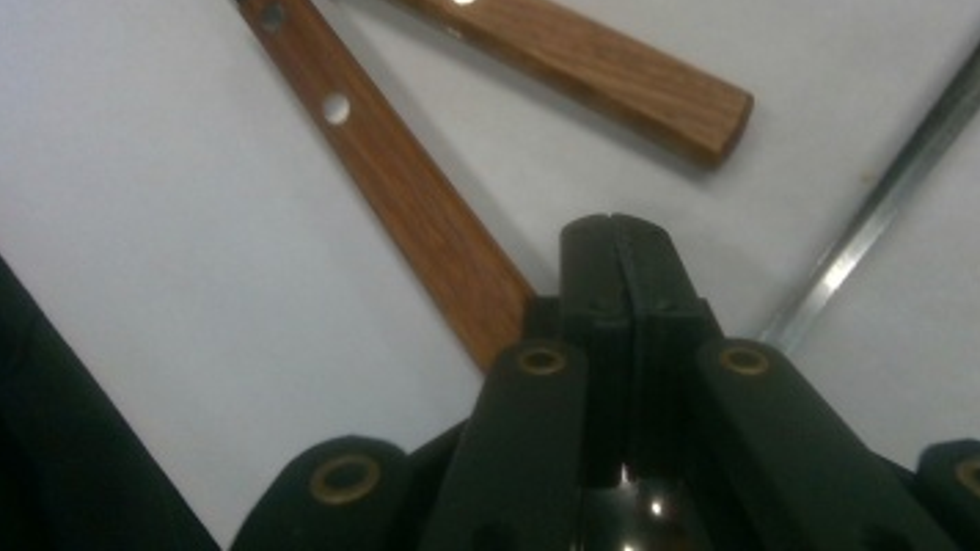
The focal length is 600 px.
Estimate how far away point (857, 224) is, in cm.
11.4
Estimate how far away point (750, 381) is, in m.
0.07
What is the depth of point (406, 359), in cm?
11.6
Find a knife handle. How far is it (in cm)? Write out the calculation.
Location: (664, 97)
Edges: (513, 64), (545, 0)
Size in the image = √((545 - 513)² + (64 - 0)²) = 72 px
True size ≈ 1.4 cm
Distance from the camera = focal length · true size / size in the image = 600 · 1.4 / 72 = 11.7 cm
